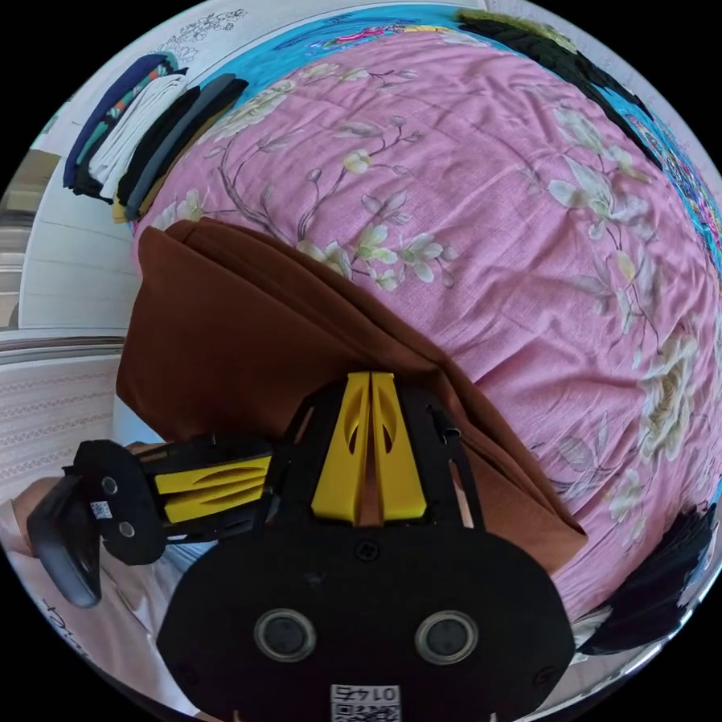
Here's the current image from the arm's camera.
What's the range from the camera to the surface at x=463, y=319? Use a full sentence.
The surface at x=463, y=319 lies at roughly 176 millimetres from the camera.
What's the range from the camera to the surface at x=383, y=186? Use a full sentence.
The surface at x=383, y=186 lies at roughly 182 millimetres from the camera.
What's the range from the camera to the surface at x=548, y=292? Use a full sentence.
The surface at x=548, y=292 lies at roughly 162 millimetres from the camera.
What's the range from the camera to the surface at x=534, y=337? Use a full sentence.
The surface at x=534, y=337 lies at roughly 166 millimetres from the camera.
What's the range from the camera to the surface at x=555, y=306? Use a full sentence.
The surface at x=555, y=306 lies at roughly 160 millimetres from the camera.
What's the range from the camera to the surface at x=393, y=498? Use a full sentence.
The surface at x=393, y=498 lies at roughly 59 millimetres from the camera.
